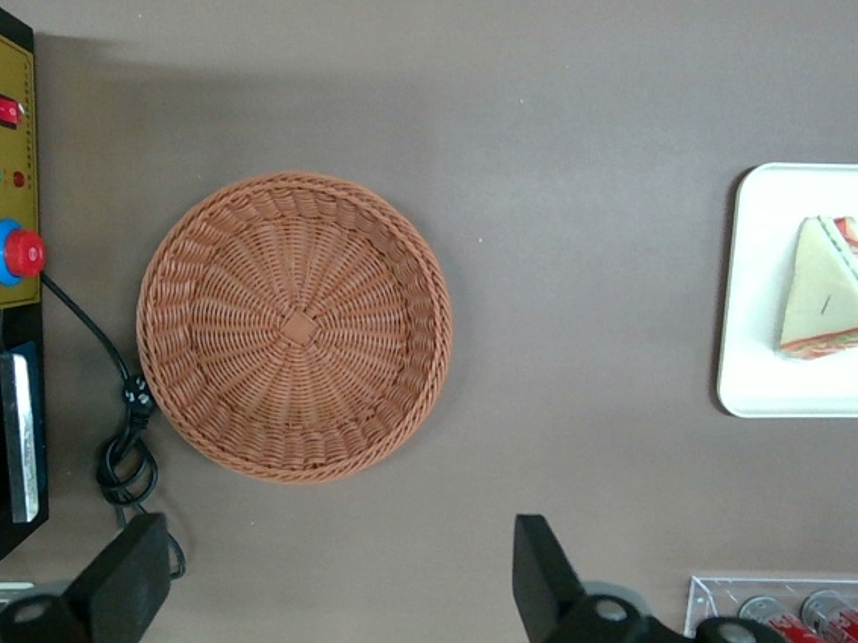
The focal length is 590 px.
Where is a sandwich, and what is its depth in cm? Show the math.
Pixel: (825, 290)
Opposite edges: (824, 217), (824, 355)
Apparent size = 355 - 217 = 138 px
Real size ~ 14.3 cm
Distance = focal length * real size / apparent size = 590 * 14.3 / 138 = 61.1 cm
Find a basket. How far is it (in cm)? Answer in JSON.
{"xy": [294, 328], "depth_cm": 58.8}
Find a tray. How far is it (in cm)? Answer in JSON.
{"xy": [757, 299], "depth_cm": 61.6}
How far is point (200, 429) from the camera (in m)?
0.565
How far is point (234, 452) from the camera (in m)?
0.571
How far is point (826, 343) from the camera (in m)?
0.604
